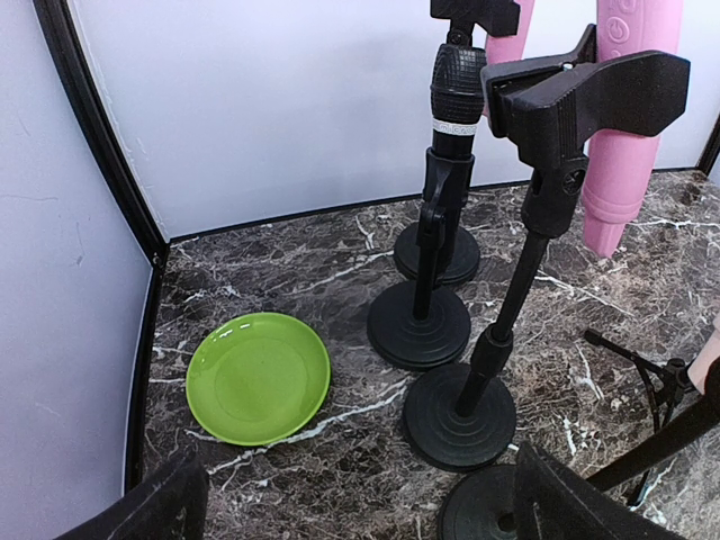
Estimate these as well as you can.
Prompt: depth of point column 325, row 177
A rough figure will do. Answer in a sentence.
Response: I'd say 55 cm.

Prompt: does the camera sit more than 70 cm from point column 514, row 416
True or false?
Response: False.

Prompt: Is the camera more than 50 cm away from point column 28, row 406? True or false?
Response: False.

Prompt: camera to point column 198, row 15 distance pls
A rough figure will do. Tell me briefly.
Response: Depth: 35 cm.

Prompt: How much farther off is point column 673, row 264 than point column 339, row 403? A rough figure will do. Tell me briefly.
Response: Roughly 8 cm farther from the camera.

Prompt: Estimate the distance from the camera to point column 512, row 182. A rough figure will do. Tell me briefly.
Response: Depth: 59 cm.

